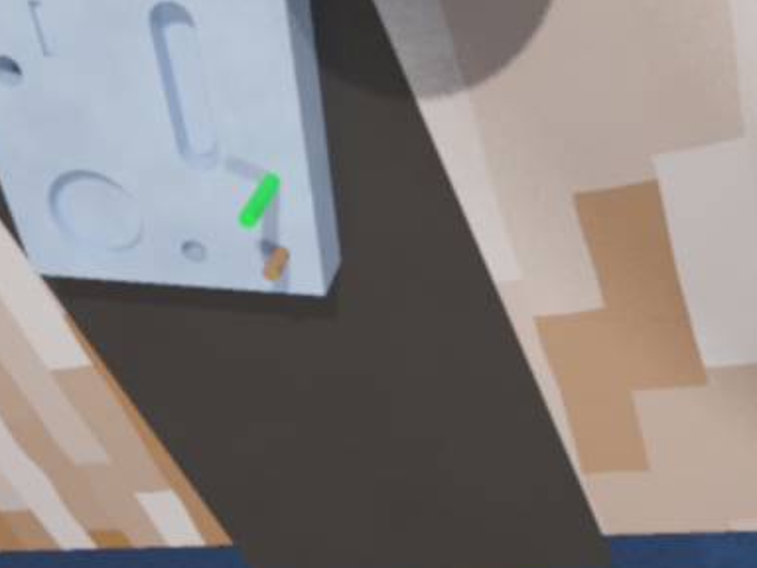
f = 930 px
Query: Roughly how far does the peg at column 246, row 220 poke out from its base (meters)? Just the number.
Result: 0.03
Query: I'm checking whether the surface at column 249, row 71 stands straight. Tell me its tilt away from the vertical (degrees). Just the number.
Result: 90
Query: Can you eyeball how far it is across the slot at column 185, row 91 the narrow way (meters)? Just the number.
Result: 0.02
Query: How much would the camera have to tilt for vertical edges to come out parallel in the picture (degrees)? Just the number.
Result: 52
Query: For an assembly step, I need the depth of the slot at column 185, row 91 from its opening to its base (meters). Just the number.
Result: 0.01
